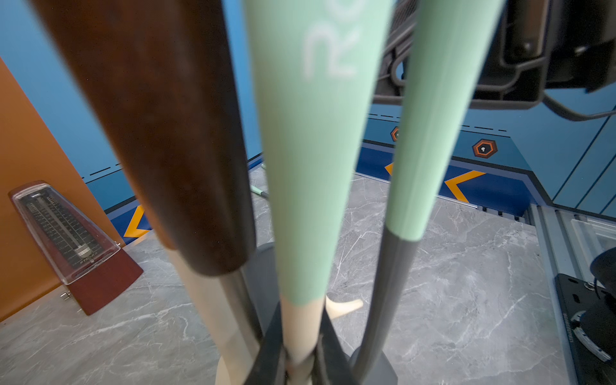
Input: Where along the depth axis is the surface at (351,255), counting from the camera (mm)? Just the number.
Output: 423
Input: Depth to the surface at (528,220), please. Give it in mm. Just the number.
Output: 490
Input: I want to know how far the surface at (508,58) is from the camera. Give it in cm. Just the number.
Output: 9.6
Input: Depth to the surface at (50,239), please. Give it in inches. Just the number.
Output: 12.3
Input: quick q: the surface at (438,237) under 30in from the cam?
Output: yes
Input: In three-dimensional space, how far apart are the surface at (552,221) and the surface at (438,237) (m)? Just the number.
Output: 0.257
